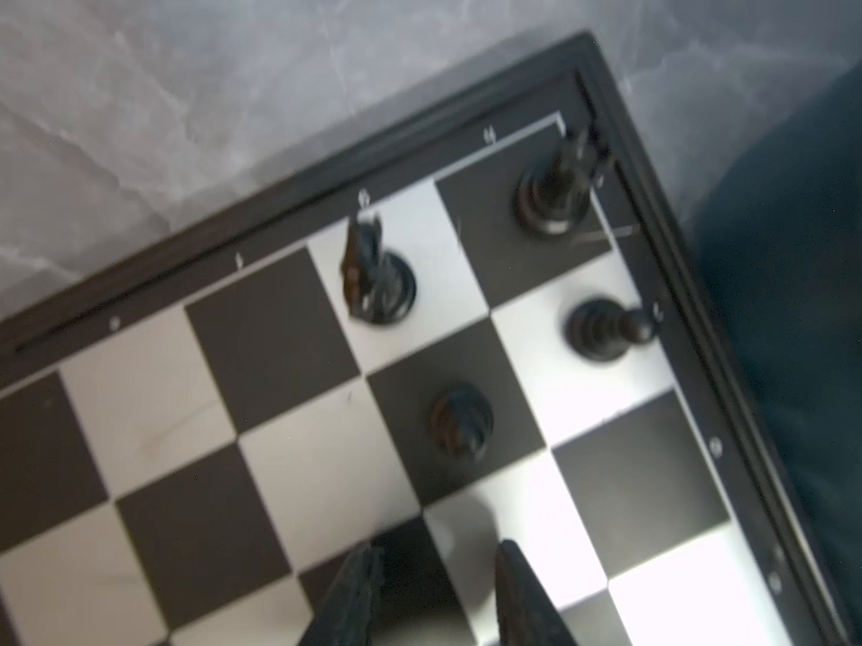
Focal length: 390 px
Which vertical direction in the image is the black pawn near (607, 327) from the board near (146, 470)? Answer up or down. up
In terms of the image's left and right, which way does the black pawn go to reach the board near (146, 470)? left
